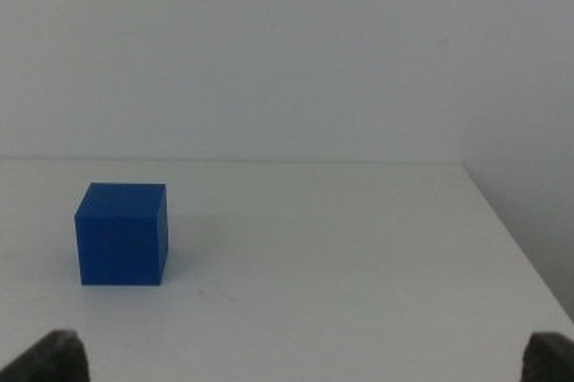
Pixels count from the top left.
Prompt: Lateral offset, tool tip to the blue cube?
Response: 10.2 cm left

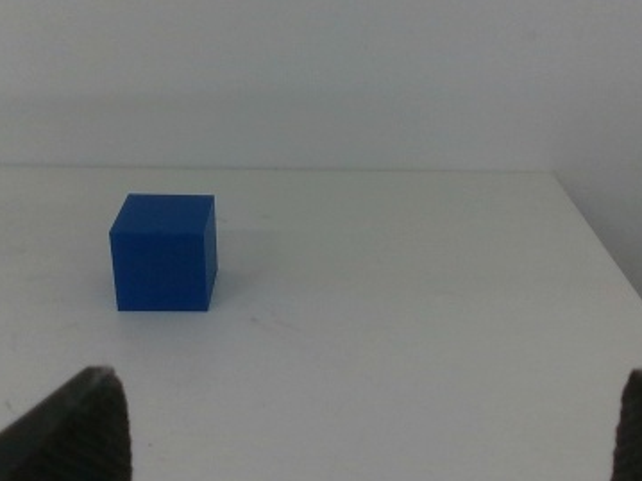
Prompt: Lateral offset, tool tip to the blue cube?
Response: 10.2 cm left

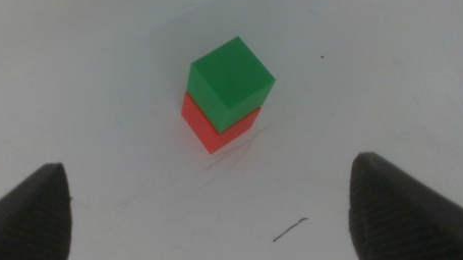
Prompt: Lateral offset, tool tip to the small dark scratch near [289, 228]?
Response: 7.6 cm right

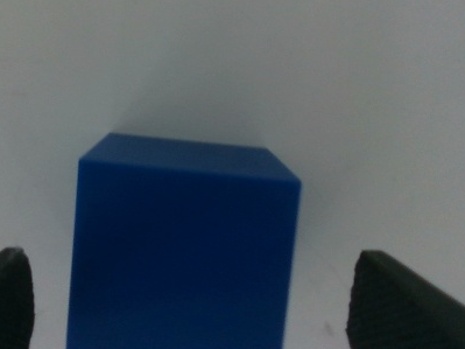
Prompt: Lateral offset, tool tip to the blue cube near [184, 242]?
Response: 0.1 cm left

